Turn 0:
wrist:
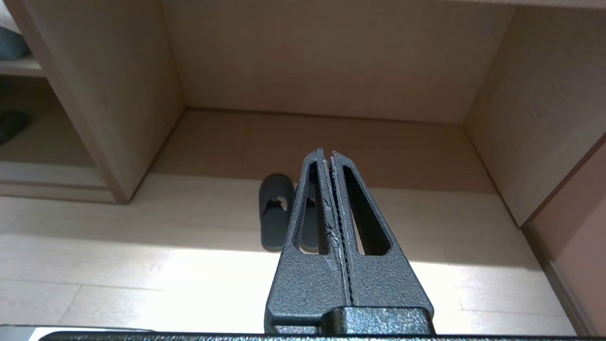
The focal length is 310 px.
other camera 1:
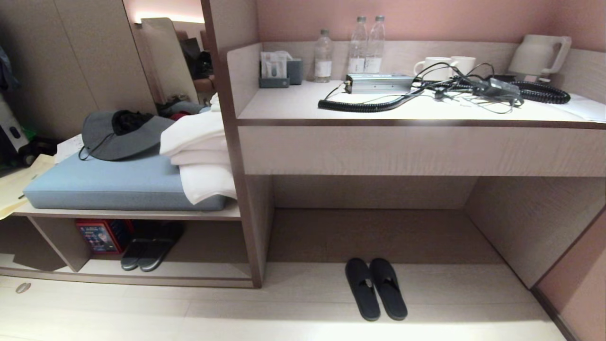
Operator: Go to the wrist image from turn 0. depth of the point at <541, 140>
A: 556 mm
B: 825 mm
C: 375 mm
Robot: B
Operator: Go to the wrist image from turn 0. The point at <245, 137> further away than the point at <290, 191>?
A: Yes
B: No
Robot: A
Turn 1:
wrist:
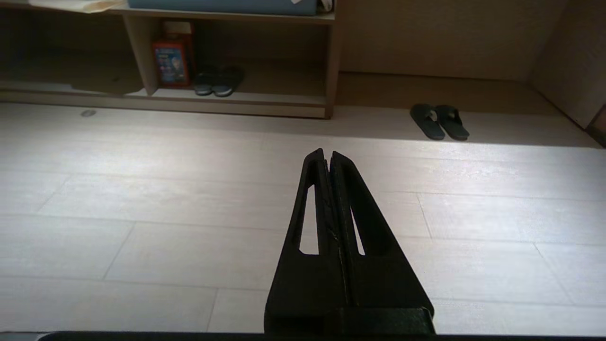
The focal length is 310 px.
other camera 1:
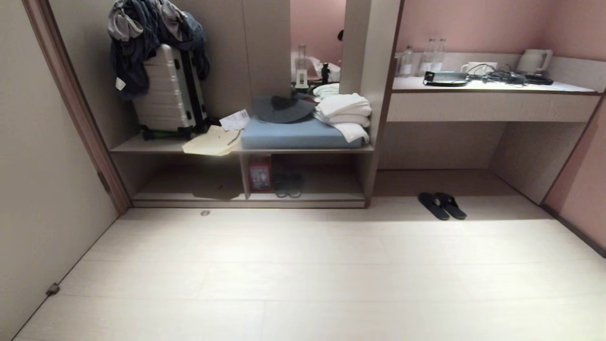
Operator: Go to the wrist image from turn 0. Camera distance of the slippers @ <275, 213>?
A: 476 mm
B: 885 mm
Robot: B
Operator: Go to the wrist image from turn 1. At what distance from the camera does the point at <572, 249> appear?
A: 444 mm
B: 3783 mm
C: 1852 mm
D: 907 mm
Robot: D
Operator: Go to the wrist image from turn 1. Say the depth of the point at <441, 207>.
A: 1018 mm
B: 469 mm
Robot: A
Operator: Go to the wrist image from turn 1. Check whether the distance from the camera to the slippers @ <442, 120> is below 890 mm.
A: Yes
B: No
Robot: B
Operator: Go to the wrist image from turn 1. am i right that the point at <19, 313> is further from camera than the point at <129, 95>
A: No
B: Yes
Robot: A
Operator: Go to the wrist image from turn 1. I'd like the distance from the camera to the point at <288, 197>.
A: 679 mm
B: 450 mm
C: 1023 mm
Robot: C
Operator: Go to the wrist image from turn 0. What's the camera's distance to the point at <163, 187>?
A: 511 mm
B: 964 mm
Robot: B
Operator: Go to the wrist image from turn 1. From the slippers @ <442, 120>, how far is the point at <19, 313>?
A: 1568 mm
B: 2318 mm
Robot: A
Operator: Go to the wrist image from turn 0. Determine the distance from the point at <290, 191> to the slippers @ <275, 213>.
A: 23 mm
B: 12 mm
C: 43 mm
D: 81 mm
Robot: D
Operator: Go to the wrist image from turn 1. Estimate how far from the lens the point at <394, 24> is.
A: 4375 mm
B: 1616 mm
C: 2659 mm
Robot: B
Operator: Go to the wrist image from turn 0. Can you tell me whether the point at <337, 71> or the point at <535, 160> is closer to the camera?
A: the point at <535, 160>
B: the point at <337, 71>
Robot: A
